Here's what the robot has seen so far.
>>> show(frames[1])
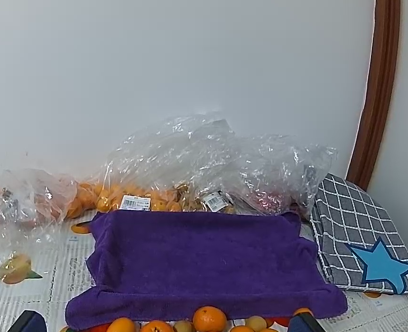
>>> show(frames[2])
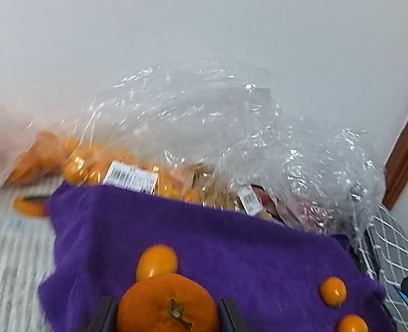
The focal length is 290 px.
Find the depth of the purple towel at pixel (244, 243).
From the lens, the purple towel at pixel (244, 243) is about 32.5 centimetres away.
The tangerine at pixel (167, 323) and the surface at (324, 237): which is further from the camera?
For the tangerine at pixel (167, 323) versus the surface at (324, 237), the deeper object is the surface at (324, 237).
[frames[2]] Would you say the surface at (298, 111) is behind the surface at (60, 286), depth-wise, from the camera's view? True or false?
true
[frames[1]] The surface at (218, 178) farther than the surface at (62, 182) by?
The depth of the surface at (218, 178) exceeds that of the surface at (62, 182) by 10.2 centimetres.
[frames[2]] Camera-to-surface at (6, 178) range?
Looking through the camera, the surface at (6, 178) is about 23.3 centimetres away.
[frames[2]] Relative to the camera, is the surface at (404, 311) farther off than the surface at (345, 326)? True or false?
true
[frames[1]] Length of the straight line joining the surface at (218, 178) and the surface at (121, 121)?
From the surface at (218, 178) to the surface at (121, 121) it is 23.9 centimetres.
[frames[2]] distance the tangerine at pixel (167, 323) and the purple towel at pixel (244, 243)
The direct distance between the tangerine at pixel (167, 323) and the purple towel at pixel (244, 243) works out to 24.6 centimetres.
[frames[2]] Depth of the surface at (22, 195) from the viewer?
The distance from the camera to the surface at (22, 195) comes out to 25.9 centimetres.
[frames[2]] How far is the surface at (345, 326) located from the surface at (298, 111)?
The surface at (345, 326) and the surface at (298, 111) are 37.5 centimetres apart.
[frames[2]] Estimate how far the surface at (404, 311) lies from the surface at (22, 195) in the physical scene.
The real-world distance between the surface at (22, 195) and the surface at (404, 311) is approximately 52.8 centimetres.
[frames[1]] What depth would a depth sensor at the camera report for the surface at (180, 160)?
Looking through the camera, the surface at (180, 160) is about 62.0 centimetres away.
